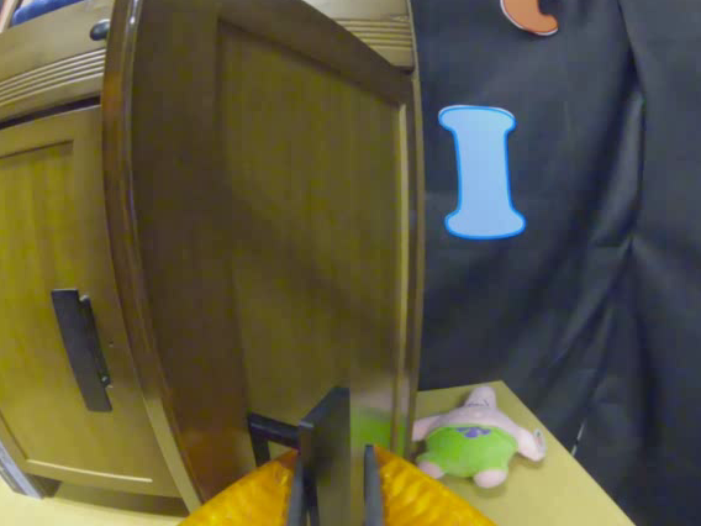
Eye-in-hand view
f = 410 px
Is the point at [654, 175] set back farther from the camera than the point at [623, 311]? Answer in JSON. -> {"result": false}
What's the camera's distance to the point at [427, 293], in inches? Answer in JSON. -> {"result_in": 33}
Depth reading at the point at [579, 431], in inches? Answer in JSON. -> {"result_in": 38}
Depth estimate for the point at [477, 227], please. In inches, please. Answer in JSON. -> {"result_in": 32}
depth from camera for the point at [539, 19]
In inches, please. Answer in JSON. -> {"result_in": 29}
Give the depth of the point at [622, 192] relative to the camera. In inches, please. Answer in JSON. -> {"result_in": 31}
